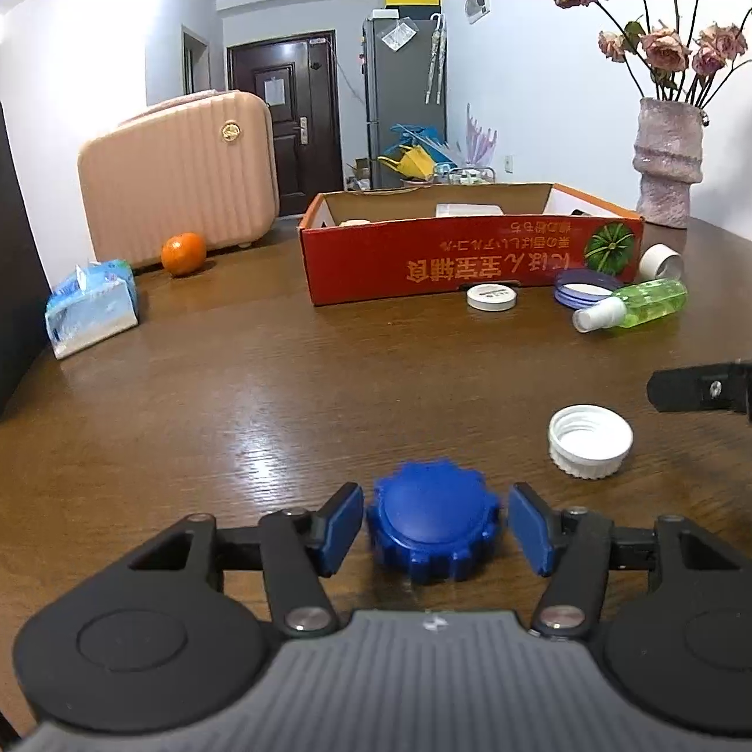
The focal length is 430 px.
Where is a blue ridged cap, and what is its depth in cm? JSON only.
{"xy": [434, 535], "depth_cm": 13.5}
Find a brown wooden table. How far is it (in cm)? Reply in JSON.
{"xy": [266, 404], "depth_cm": 24.3}
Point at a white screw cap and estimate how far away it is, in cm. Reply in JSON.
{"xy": [590, 442], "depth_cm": 19.9}
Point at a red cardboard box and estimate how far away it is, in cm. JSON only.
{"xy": [469, 265], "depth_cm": 36.2}
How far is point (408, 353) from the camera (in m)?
0.289
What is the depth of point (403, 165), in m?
2.501
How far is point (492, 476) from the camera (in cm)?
19.5
